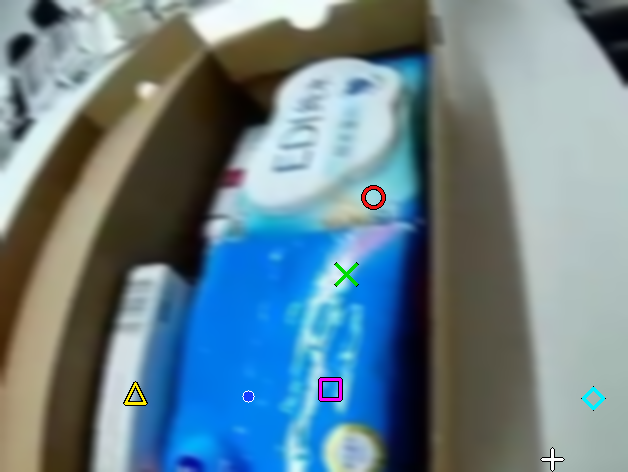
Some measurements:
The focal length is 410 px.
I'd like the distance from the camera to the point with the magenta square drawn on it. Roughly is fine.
approx. 13 cm
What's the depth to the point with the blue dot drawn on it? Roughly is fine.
approx. 13 cm
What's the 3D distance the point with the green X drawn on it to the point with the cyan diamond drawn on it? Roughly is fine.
approx. 12 cm
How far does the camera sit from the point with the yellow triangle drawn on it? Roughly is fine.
approx. 15 cm
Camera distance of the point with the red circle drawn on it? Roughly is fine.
approx. 17 cm
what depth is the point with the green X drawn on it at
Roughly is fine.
approx. 15 cm
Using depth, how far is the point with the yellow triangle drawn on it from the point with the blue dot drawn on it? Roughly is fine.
approx. 6 cm
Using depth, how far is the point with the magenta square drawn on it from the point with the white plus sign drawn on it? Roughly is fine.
approx. 10 cm
